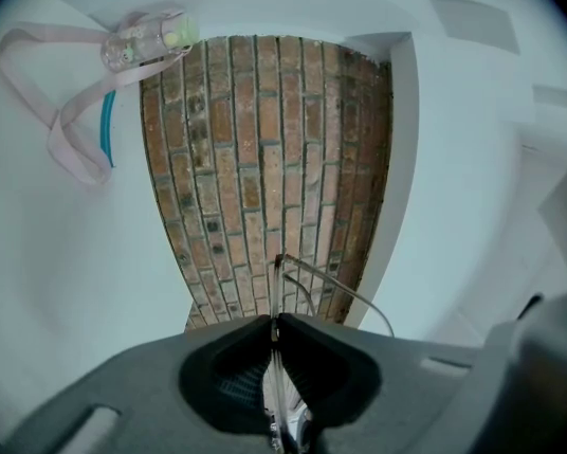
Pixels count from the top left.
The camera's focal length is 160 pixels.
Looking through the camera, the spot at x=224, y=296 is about 0.557 metres away.
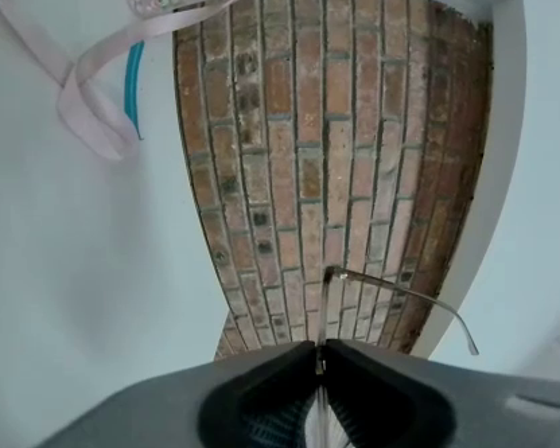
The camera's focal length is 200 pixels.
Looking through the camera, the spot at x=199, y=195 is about 0.474 metres away.
